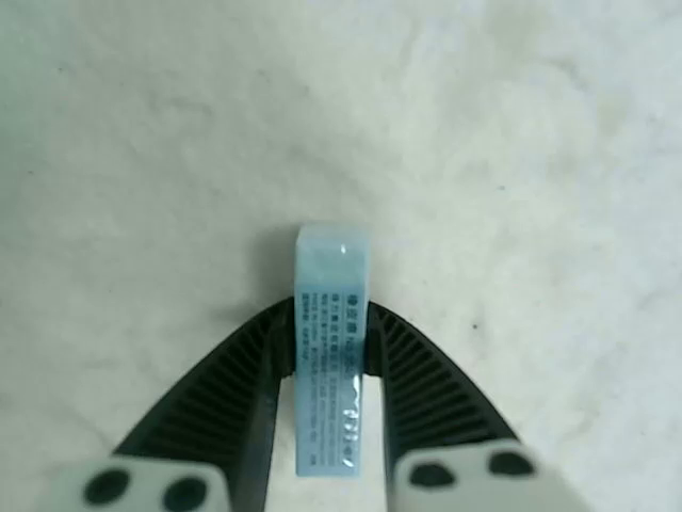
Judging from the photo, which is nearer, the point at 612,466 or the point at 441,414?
the point at 441,414

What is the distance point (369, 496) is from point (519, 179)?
0.317 feet

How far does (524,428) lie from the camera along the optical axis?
134mm

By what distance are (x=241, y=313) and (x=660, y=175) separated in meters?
0.109

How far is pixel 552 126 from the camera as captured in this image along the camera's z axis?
0.114 m

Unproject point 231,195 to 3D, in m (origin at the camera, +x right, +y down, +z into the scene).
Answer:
(-0.029, -0.015, 0.117)

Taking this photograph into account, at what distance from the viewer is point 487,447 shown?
75 mm

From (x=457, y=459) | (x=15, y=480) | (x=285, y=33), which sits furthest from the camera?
(x=15, y=480)

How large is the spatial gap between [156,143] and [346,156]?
0.045 m

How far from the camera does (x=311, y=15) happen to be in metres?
0.108

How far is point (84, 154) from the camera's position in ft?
0.373

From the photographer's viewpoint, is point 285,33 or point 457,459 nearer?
point 457,459

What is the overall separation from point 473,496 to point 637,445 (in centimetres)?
9.6

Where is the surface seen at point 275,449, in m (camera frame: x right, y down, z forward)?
(-0.021, 0.054, 0.134)

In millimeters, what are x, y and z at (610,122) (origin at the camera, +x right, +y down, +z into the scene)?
(61, -32, 114)

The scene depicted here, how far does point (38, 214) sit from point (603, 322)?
0.475 ft

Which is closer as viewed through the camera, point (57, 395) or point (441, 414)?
point (441, 414)

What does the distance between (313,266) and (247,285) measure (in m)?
0.024

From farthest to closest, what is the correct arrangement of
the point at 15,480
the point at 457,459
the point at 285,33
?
the point at 15,480 → the point at 285,33 → the point at 457,459

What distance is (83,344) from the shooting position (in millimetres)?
125

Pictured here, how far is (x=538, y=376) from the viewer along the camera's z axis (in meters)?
0.130

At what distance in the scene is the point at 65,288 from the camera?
122 millimetres

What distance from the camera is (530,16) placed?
10.8 centimetres
